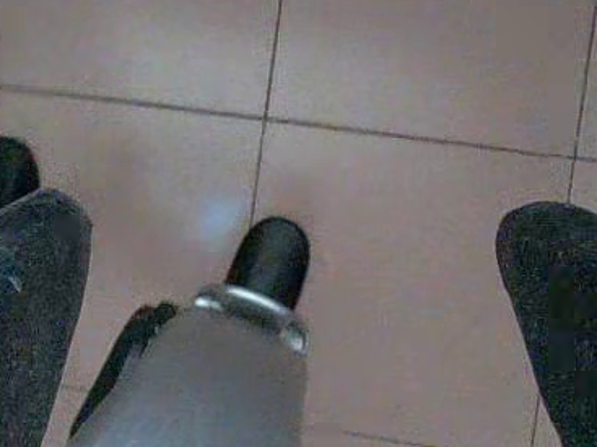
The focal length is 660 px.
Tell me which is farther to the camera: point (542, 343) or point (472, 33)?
point (472, 33)

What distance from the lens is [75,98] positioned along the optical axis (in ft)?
2.091

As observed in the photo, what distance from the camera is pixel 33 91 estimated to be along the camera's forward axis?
635 millimetres

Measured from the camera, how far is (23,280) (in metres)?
0.072

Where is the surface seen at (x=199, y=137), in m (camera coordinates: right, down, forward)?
(-0.099, -0.086, 0.645)

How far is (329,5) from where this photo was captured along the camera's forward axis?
641 mm

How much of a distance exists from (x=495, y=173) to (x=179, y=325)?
1.568 feet

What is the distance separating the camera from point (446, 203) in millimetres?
660

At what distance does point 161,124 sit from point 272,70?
12.2cm

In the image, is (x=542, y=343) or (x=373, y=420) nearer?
(x=542, y=343)

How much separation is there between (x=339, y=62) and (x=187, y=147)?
0.562 ft

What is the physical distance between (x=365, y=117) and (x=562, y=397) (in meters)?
0.576

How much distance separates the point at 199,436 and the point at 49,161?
53.2 centimetres

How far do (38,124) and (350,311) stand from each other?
0.364 metres

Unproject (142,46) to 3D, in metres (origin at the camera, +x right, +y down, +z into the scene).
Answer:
(-0.156, -0.177, 0.637)

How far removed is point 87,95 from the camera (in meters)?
0.637

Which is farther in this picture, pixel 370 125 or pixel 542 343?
pixel 370 125

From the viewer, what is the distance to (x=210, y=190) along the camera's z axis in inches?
25.58

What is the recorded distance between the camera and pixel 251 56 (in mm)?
643

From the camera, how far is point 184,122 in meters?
0.644

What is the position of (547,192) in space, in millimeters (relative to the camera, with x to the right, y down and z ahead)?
(240, -31, 665)
